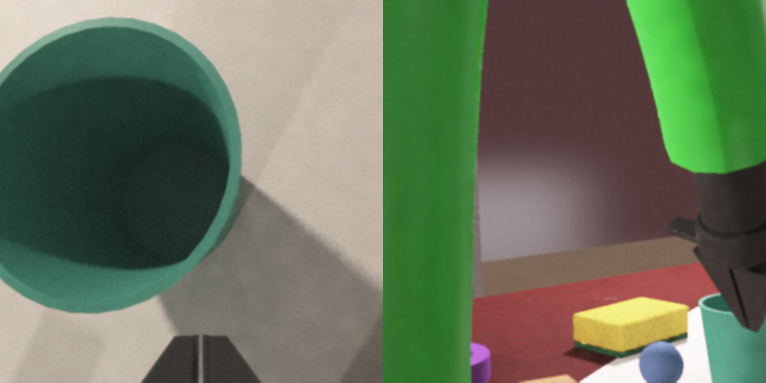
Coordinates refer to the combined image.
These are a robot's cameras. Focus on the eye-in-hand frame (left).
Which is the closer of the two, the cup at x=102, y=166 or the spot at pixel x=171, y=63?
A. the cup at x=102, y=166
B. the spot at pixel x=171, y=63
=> B.
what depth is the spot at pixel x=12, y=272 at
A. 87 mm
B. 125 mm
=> B.
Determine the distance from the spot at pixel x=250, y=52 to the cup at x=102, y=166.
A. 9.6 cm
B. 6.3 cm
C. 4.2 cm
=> A.
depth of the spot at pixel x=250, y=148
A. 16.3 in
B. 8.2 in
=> B.
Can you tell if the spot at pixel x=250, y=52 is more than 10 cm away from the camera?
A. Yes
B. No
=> A.
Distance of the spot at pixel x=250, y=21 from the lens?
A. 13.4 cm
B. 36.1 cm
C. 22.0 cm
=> C.
